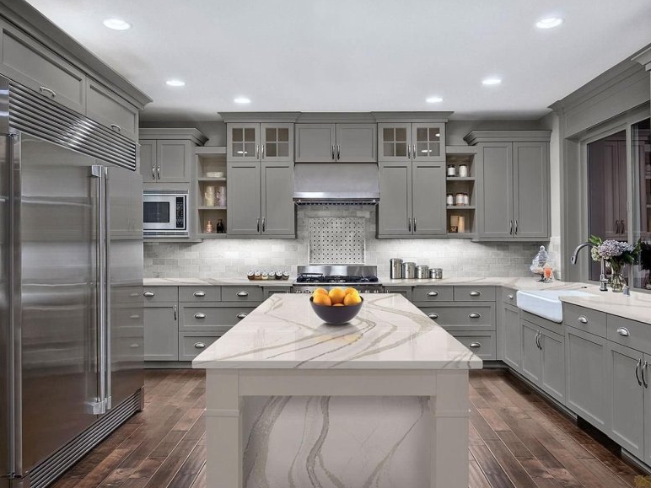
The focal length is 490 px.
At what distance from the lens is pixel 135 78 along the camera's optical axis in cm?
419

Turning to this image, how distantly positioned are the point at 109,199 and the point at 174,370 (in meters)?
2.52

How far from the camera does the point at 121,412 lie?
141 inches

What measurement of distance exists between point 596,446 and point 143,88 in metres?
4.56

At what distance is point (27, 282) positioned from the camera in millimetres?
2450

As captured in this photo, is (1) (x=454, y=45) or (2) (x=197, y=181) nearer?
(1) (x=454, y=45)

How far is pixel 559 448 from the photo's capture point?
10.4 ft

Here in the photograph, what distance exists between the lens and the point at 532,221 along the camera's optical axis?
5.41 metres

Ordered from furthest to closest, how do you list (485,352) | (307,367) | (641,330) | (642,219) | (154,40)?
(485,352), (642,219), (154,40), (641,330), (307,367)

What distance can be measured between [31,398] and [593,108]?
4.83 m

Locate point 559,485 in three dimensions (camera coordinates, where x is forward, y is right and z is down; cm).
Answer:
(267, 126, 130)

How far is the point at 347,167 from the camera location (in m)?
5.35

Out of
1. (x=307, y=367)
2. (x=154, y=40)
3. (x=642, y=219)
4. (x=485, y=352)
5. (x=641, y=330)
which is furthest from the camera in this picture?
(x=485, y=352)

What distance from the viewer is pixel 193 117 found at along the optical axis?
5.55m

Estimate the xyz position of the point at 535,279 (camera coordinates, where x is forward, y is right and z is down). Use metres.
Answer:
(5.32, 2.26, 0.38)

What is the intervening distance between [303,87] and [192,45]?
3.93 ft

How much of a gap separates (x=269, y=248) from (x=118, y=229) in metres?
2.45

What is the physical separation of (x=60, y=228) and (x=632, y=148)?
438cm

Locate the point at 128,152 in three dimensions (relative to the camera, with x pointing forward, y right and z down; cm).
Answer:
(380, -153, -71)

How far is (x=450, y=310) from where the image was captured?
510cm

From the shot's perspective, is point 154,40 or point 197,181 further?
point 197,181

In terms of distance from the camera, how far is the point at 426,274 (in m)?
5.48

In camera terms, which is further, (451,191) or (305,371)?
(451,191)
